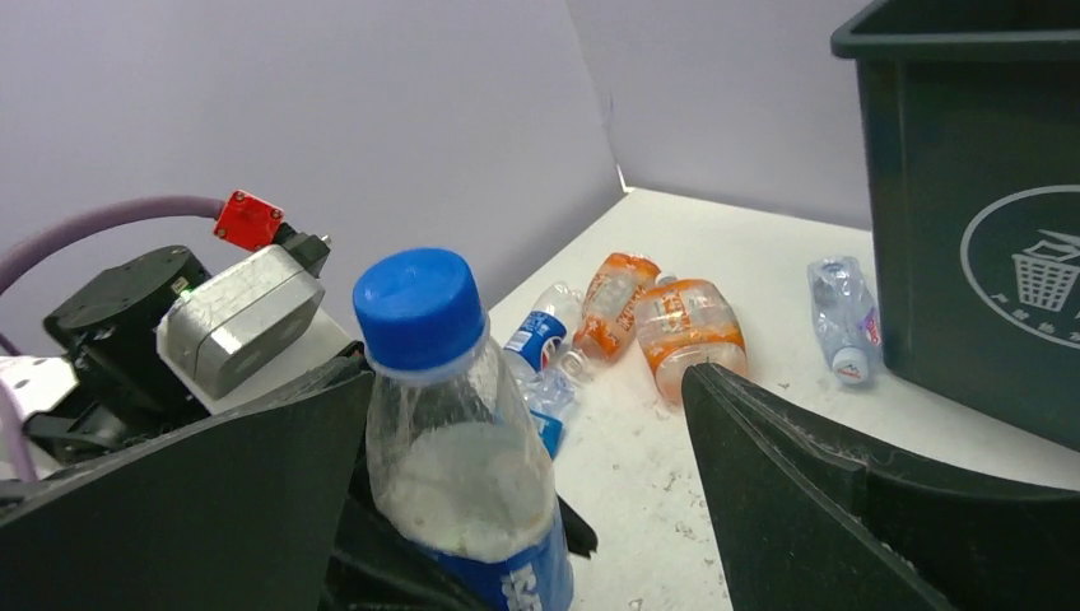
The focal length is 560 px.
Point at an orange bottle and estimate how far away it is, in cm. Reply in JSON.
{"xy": [688, 325], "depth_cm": 60.8}
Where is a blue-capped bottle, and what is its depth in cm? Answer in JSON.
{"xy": [459, 461], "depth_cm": 15.7}
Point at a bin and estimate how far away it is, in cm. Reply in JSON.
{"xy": [966, 64], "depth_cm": 31.4}
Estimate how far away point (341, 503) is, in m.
0.131
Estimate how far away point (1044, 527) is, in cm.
4.6
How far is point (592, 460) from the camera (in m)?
0.596
